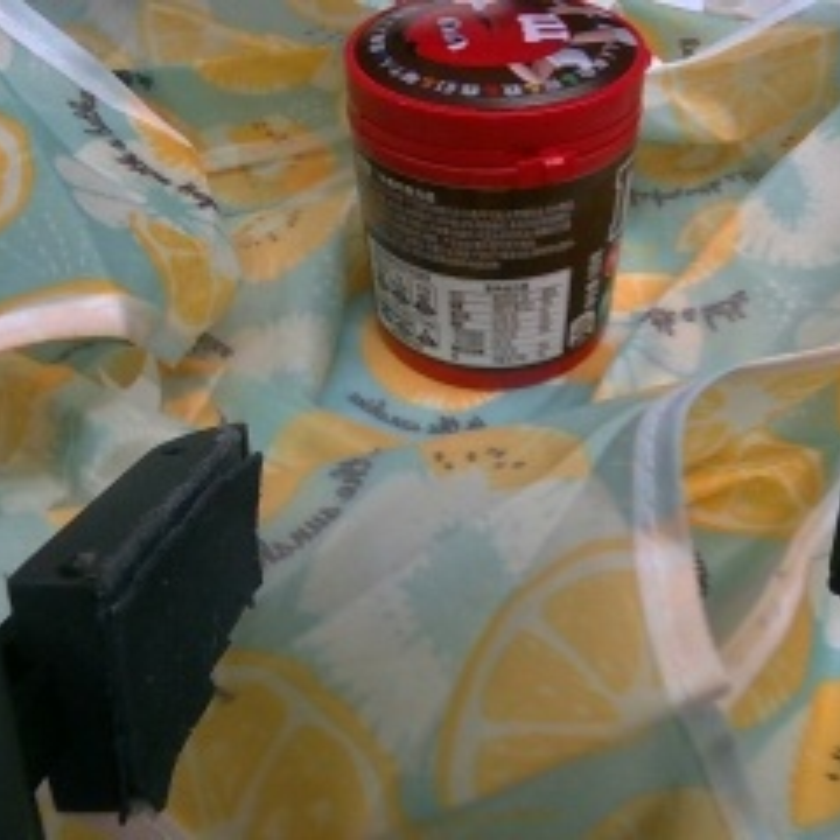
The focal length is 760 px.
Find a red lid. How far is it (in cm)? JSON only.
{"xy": [495, 166], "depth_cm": 14.8}
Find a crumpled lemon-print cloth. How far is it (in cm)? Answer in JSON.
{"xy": [509, 596], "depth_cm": 10.0}
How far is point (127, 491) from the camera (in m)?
0.077
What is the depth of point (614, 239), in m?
0.176
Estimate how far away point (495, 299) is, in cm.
17.1
